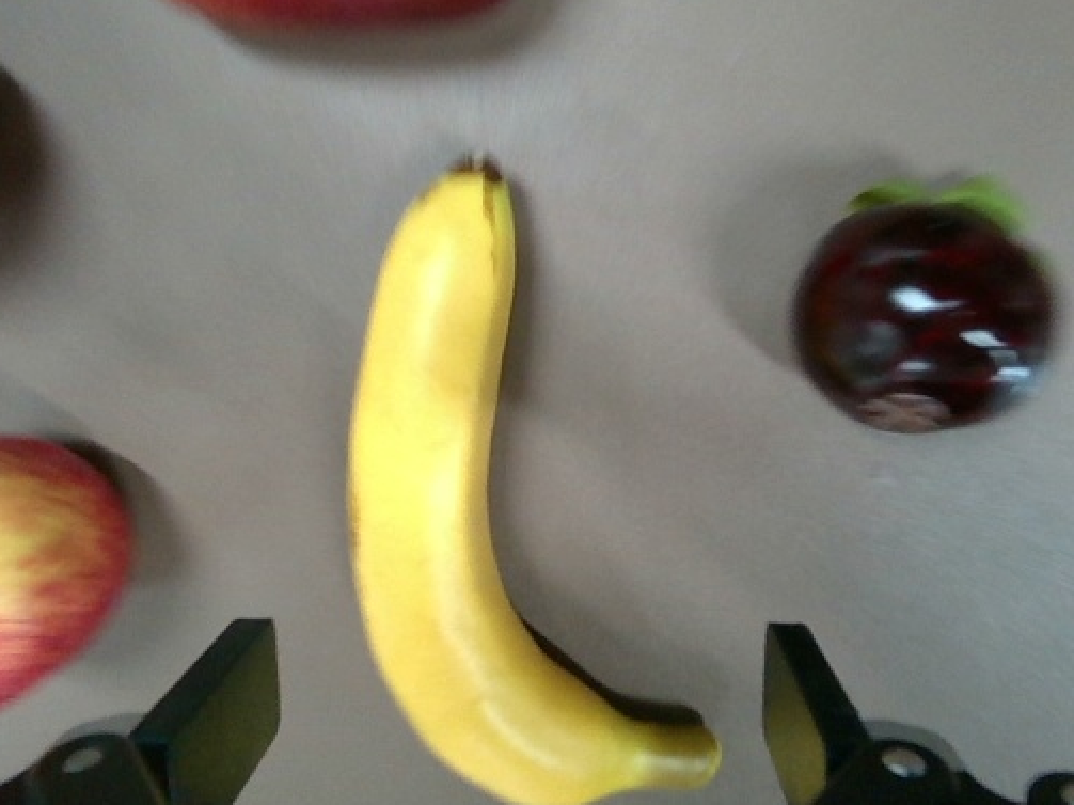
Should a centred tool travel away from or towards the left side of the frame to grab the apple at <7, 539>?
Towards.

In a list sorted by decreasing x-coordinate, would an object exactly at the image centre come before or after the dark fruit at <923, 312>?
After.

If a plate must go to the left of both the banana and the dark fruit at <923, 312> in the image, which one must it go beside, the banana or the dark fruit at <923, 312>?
The banana.

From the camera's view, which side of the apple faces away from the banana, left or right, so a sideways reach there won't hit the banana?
Left.

